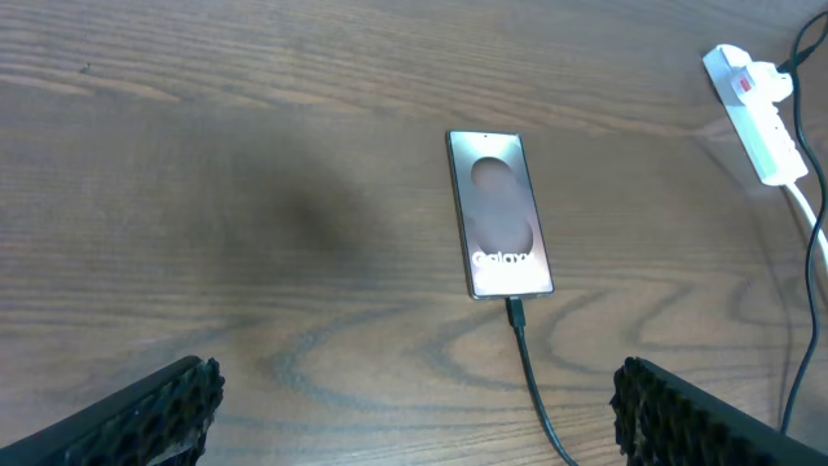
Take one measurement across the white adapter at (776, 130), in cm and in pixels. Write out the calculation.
Actual size ≈ 19.5 cm
Opposite edges: (735, 47), (799, 177)
Apparent size = sqrt((799 - 735)^2 + (177 - 47)^2) = 145 px
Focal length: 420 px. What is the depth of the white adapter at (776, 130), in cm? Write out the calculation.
Depth = focal length * actual size / apparent size = 420 * 19.5 / 145 = 56.5 cm
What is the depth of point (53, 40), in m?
0.325
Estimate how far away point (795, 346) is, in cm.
43.3
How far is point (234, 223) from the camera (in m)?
0.313
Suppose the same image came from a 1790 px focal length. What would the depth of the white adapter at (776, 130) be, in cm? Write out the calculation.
Depth = focal length * actual size / apparent size = 1790 * 19.5 / 145 = 240.7 cm
